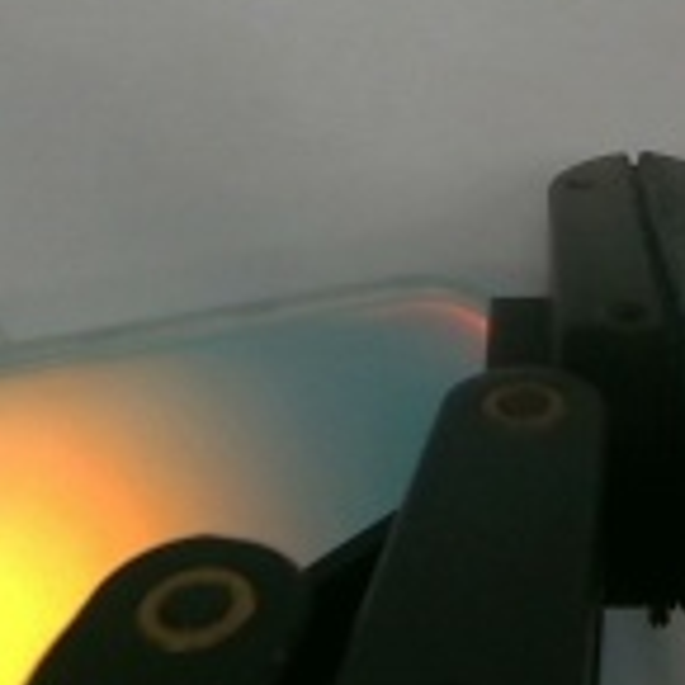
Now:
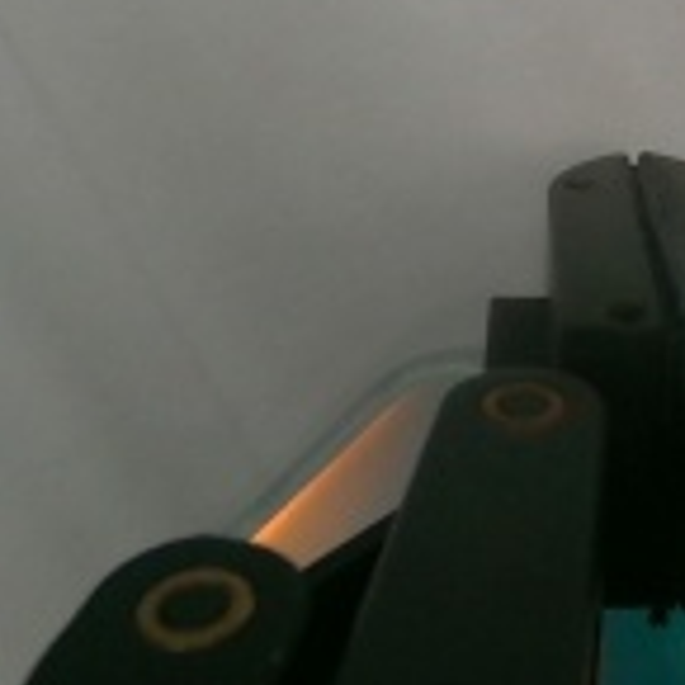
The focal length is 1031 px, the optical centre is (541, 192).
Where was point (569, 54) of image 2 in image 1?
out of view
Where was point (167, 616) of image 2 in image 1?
on the gripper
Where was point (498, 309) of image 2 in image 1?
on the gripper
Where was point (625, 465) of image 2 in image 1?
on the gripper
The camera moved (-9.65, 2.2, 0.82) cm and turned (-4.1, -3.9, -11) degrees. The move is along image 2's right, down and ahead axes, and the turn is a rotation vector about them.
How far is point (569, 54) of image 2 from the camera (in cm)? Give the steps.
Same point in image 1: out of view, so can't triangulate
Depth ~ 11.5 cm
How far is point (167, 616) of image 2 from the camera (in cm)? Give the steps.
Same point in image 1: it moves with the camera, so can't triangulate
Depth ~ 5.6 cm
